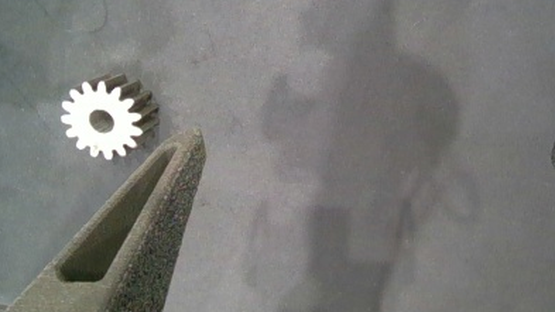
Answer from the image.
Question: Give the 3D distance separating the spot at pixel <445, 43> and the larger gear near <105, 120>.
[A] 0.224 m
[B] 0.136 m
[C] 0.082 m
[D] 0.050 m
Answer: A

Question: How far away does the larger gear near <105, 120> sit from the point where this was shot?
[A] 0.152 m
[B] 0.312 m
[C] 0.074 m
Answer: B

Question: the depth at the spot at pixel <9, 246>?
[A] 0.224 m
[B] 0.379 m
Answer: B

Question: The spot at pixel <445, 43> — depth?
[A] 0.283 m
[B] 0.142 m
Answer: A

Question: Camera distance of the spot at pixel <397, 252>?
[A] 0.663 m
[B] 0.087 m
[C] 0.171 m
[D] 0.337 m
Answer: D

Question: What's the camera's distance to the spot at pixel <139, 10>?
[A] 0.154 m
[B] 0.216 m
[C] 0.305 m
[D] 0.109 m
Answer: C

